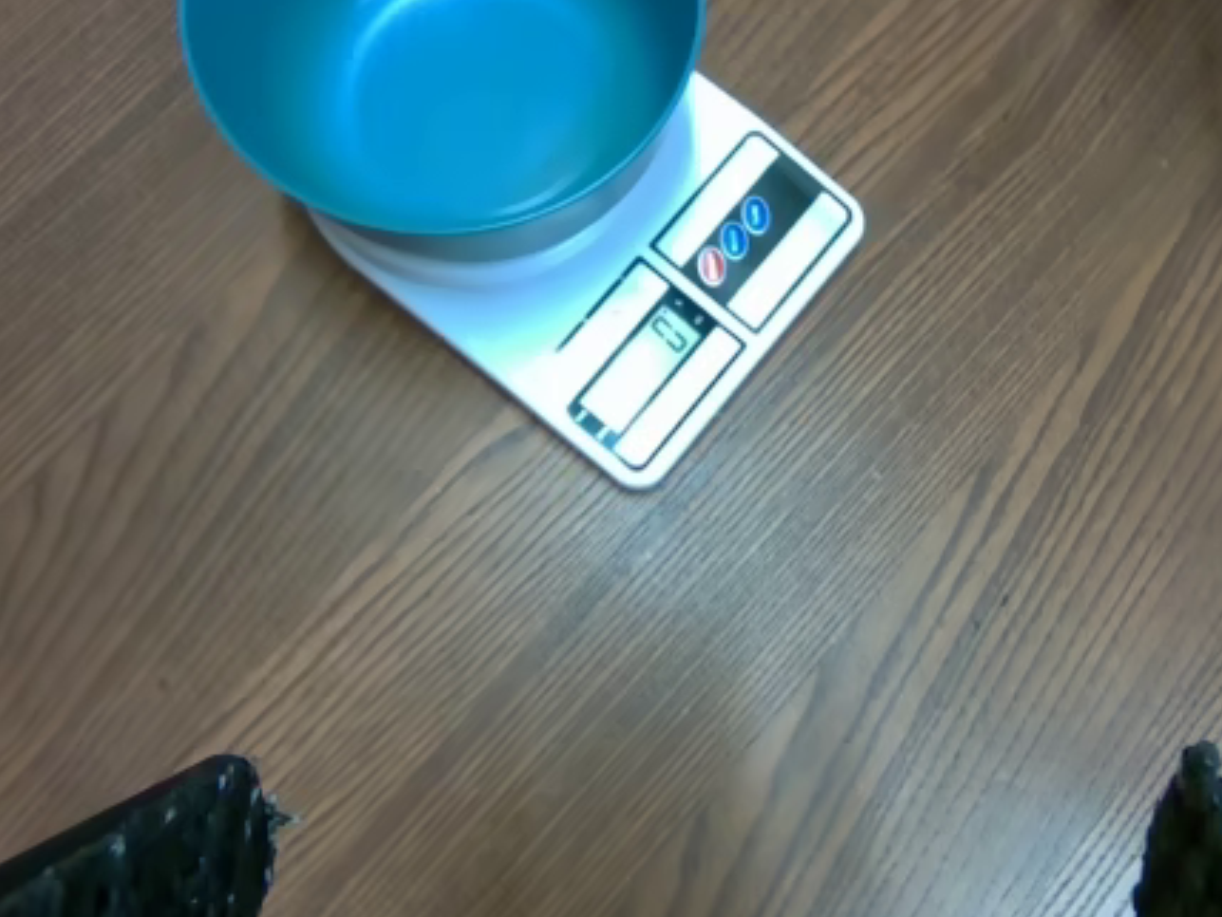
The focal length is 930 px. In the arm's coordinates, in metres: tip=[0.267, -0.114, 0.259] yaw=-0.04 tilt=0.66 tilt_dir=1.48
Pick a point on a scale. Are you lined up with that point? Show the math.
Scale: at (619, 326)
Spot straight below the gripper: (692, 710)
Error right in the picture ≈ -0.030 m
Error up in the picture ≈ 0.147 m
Picture right, in the arm's axes = (cos(yaw), sin(yaw)) = (cos(-0.04), sin(-0.04)) = (0.999, -0.040)
Picture up, in the arm's axes = (-sin(yaw), cos(yaw)) = (0.040, 0.999)
Move = error right × picture right + error up × picture up = -0.030 × (0.999, -0.040) + 0.147 × (0.040, 0.999) = (-0.024, 0.148) m
New position = tip + move = (0.267, -0.114) + (-0.024, 0.148) = (0.243, 0.034) m
Distance to move = √((-0.024)² + 0.148²) = 0.150 m
Lined up (within 0.02 m)? 0.150 ≥ 0.02, so no
